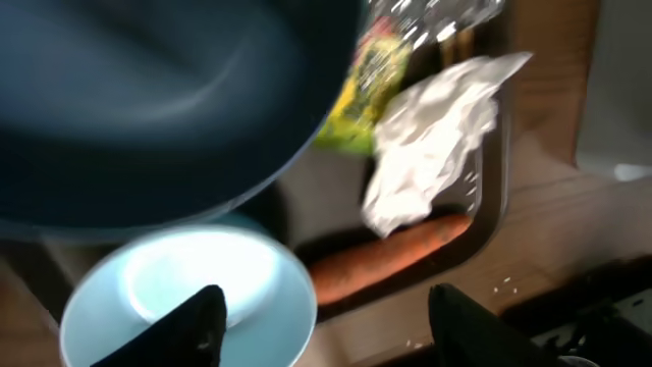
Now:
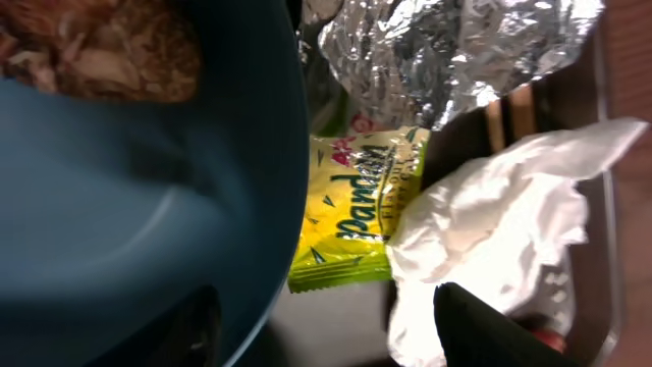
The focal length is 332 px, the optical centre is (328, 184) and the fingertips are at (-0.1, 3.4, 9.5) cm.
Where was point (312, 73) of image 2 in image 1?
out of view
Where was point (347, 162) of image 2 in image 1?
[358, 62]
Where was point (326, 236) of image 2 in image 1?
[338, 112]
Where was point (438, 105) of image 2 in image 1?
[420, 29]
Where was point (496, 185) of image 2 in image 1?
[447, 87]
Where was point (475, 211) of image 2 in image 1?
[432, 105]
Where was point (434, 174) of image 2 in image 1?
[407, 82]
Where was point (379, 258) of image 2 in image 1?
[366, 139]
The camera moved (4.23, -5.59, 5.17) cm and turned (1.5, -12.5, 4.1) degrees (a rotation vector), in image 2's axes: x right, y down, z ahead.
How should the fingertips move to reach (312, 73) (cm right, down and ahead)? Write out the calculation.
Same point in image 1: out of view, so can't triangulate
Depth by eye ≈ 10.7 cm
Right of the camera = (x − centre x) × depth / focal length = (312 − 328) × 10.7 / 332 = -0.5 cm
Down from the camera = (y − centre y) × depth / focal length = (73 − 184) × 10.7 / 332 = -3.6 cm
Offset = (right, down, depth) − fingertips = (-0.5, -3.6, 10.7) − (-0.1, 3.4, 9.5) = (-0.4, -7.0, 1.2) cm
Between the fingers? no
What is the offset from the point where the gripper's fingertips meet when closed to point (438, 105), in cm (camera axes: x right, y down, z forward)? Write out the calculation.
Same point in image 1: (420, 29)
Lens distortion: small
With the camera's turn undone = (420, 29) rotated by (-1.5, 12.5, -4.1) degrees = (490, 17)
Parallax in y = 17 − 105 = -88 px
Pixels from centre = 17 − 184 = -167 px
Depth = (focal length × move down − pixels from centre × move ahead) / parallax = (332 × (-5.59) − (-167) × 5.17) / (-88) = (-1855.88 − (-863.39)) / (-88) = -992.49 / (-88) = 11.3 cm
Right of the camera = (x − centre x) × depth / focal length = (438 − 328) × 11.3 / 332 = 3.7 cm
Down from the camera = (y − centre y) × depth / focal length = (105 − 184) × 11.3 / 332 = -2.7 cm
Offset = (right, down, depth) − fingertips = (3.7, -2.7, 11.3) − (-0.1, 3.4, 9.5) = (3.8, -6.1, 1.8) cm
Between the fingers? no
